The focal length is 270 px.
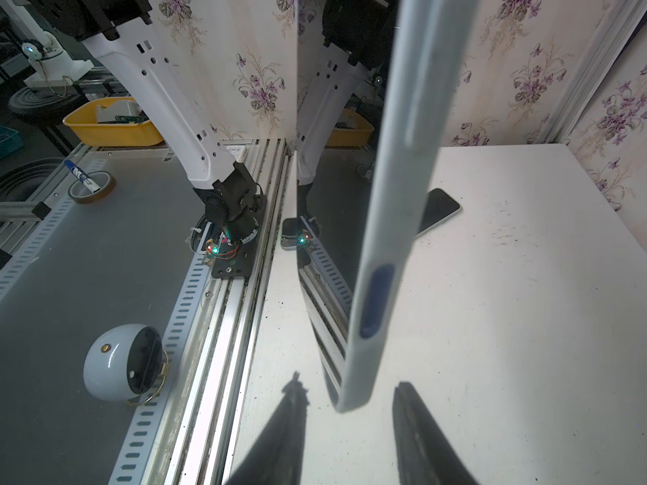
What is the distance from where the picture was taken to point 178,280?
0.530m

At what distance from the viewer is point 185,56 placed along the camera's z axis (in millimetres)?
633

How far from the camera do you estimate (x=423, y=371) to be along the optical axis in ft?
1.282

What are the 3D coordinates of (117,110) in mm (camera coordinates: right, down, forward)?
(-560, -339, 799)

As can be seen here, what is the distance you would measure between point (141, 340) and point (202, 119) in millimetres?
301

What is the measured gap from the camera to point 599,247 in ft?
1.554

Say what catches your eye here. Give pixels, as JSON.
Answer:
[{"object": "pale blue phone case", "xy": [390, 210]}]

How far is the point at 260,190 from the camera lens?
0.630 metres

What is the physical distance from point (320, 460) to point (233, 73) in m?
0.726

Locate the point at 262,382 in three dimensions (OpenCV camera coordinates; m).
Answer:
(-0.088, 0.192, 0.412)

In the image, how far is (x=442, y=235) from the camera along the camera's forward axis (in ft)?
1.724

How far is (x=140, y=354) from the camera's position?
0.382m

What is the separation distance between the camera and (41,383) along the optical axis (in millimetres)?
449

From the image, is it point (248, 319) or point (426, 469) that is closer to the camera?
point (426, 469)

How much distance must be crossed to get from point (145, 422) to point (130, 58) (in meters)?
0.434

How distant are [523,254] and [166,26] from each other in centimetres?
83.2

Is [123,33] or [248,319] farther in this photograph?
[248,319]

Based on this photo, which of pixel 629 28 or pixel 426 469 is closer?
pixel 426 469
